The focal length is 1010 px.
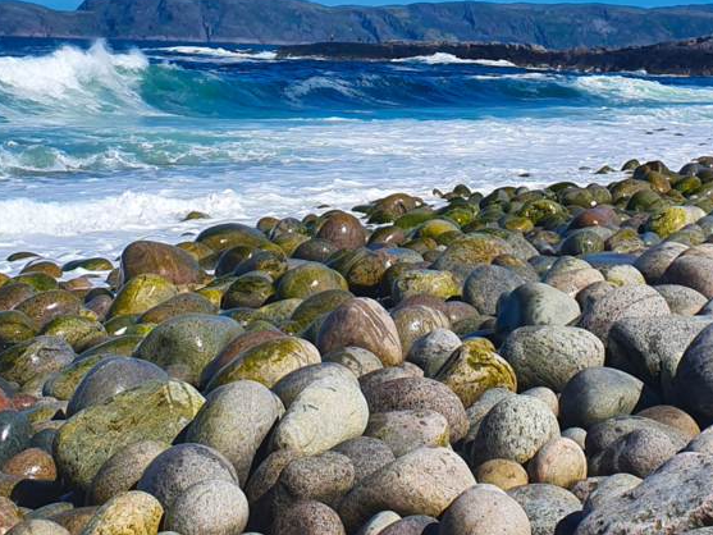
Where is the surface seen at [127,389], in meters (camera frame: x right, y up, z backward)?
(-0.79, -0.42, -3.48)

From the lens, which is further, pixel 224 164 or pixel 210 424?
pixel 224 164

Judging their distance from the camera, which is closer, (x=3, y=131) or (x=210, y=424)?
(x=210, y=424)

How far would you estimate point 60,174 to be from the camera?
11508 millimetres

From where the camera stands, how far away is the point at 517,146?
15.5m

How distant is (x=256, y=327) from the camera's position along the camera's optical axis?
185 inches

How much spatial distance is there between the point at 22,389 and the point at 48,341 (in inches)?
12.9

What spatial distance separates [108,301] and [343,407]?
10.3ft

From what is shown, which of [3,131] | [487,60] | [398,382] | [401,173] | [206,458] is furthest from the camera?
[487,60]

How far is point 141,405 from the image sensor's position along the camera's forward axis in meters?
3.35

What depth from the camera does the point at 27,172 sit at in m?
11.6

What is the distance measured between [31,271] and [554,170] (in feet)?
24.1

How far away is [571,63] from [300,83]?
4017 cm

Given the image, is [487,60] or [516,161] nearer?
[516,161]

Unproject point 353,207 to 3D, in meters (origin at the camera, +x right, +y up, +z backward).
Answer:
(-0.03, 0.56, -9.49)

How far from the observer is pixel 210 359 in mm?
4311

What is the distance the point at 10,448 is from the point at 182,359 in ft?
3.12

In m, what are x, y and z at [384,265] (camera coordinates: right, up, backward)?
(0.16, 0.01, -5.87)

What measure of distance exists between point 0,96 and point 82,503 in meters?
19.4

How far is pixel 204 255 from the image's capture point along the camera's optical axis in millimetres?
7247

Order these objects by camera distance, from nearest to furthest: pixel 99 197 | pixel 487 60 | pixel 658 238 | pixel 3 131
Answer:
pixel 658 238
pixel 99 197
pixel 3 131
pixel 487 60

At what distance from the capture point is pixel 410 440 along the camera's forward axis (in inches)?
121

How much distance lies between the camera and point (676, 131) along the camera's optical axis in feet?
60.5
